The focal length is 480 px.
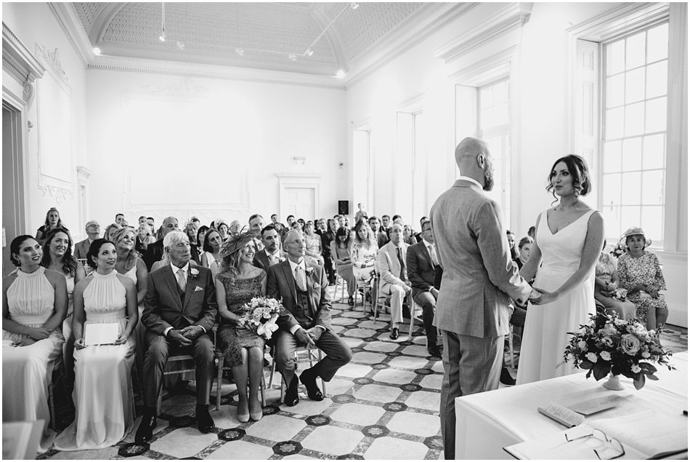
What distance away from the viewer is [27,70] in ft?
23.8

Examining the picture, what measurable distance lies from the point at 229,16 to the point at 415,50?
615cm

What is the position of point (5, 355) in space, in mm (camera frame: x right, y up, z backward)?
(-2370, -867, -3342)

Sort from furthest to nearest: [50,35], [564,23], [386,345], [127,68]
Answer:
1. [127,68]
2. [50,35]
3. [564,23]
4. [386,345]

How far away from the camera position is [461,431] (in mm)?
2102

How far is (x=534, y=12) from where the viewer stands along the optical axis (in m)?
8.23

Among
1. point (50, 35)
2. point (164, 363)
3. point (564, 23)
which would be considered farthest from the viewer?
point (50, 35)

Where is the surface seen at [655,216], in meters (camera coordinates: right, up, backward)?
(4.48, 0.21, -6.91)

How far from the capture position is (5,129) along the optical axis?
7.14 meters

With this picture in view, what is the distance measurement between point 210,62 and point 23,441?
584 inches

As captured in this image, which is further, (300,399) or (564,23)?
(564,23)

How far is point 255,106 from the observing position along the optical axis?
15531 millimetres

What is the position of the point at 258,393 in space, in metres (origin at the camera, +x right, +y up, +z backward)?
(-0.71, -1.32, -3.90)

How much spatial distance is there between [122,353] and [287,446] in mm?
1398

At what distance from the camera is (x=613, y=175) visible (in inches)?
297

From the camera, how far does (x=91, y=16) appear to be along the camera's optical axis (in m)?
12.9

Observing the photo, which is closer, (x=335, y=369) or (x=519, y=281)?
(x=519, y=281)

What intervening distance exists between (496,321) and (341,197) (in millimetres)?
14204

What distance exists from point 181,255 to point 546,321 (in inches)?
112

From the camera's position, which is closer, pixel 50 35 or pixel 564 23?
pixel 564 23

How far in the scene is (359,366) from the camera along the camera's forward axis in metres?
4.95

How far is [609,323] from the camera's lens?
2.26m

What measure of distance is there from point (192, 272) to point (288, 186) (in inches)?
476
